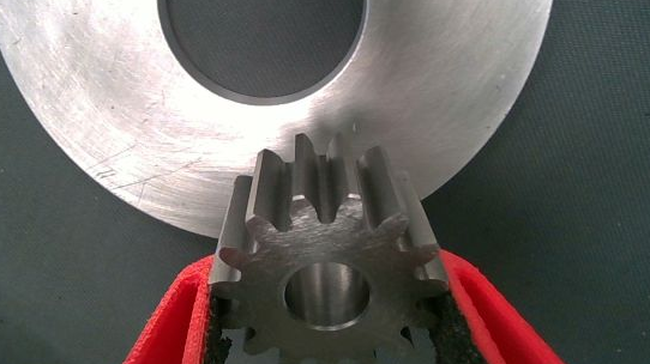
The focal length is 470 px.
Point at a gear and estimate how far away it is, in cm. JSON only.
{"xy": [317, 275], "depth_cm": 8.7}
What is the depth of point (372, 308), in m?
0.080
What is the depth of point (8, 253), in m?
0.150
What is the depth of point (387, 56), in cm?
11.3
